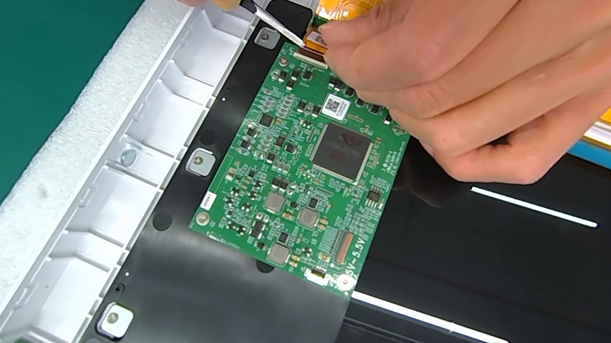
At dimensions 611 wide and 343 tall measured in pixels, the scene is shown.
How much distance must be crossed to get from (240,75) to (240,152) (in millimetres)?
41

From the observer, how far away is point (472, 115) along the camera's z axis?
0.096 meters

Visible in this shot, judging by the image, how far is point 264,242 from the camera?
0.120 m

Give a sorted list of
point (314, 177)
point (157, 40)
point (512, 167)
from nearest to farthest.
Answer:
point (512, 167) < point (314, 177) < point (157, 40)

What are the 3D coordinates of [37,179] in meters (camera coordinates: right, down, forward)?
(-0.121, 0.004, 0.137)

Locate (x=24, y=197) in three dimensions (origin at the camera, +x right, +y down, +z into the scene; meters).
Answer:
(-0.126, 0.012, 0.135)

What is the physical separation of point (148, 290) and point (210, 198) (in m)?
0.043

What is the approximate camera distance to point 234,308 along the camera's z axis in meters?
0.119

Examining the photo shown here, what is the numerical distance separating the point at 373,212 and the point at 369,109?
1.84 inches

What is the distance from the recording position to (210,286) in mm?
121

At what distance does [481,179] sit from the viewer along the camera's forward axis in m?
0.111

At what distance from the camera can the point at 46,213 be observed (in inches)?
5.27

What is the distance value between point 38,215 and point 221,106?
0.309 ft

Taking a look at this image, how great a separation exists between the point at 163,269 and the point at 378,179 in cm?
9.5

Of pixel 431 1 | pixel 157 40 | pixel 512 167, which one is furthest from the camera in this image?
pixel 157 40

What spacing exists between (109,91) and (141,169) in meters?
0.045

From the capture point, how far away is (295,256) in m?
0.120

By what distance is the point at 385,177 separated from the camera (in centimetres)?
12.8

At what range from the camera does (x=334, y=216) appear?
0.406 feet

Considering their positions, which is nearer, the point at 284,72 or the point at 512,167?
the point at 512,167

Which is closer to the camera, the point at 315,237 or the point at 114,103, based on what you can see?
the point at 315,237

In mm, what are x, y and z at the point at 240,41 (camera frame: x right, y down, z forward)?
(-33, -66, 152)

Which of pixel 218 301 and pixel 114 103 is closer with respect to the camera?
pixel 218 301
